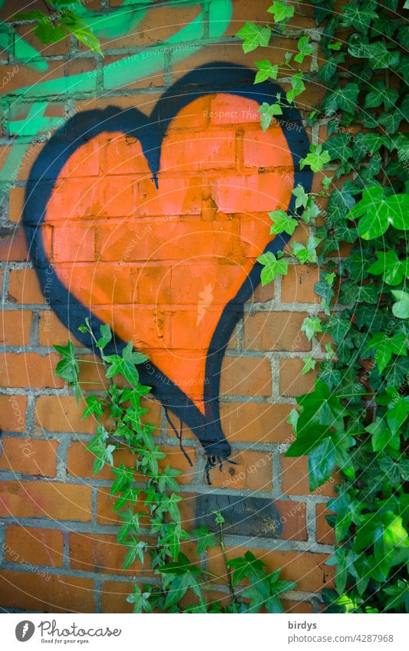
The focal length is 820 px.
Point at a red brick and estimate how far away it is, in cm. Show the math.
Position in the image: (287, 565)
Opposite edges: (209, 554), (333, 574)
Size in the image = √((333 − 209)² + (574 − 554)²) = 126 px
Actual size ≈ 24.0 cm
Depth = focal length × actual size / size in the image = 820 × 24.0 / 126 = 156.2 cm
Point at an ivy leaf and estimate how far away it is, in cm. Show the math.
Position in the image: (321, 463)
Opposite edges: (313, 490), (328, 437)
Size in the image = √((328 − 313)² + (490 − 437)²) = 55 px
Actual size ≈ 9.5 cm
Depth = focal length × actual size / size in the image = 820 × 9.5 / 55 = 141.6 cm
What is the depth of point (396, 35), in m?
1.496
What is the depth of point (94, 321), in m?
1.661
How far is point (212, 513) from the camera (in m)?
1.610
